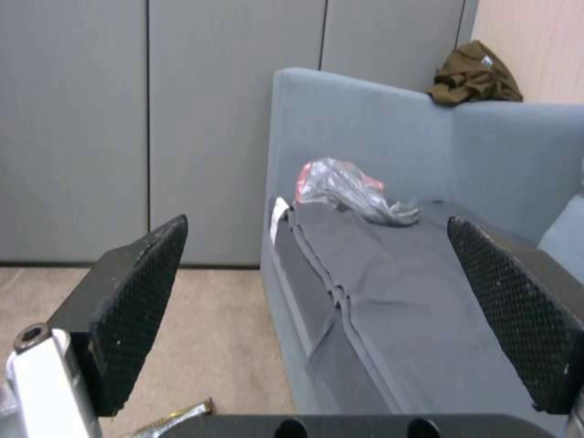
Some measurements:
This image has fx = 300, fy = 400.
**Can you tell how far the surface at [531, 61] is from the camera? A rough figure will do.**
101 centimetres or so.

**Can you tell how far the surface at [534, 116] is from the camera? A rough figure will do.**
85 centimetres or so.

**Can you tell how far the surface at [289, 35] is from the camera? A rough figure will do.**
106 centimetres or so.

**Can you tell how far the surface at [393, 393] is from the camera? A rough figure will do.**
31 centimetres or so.

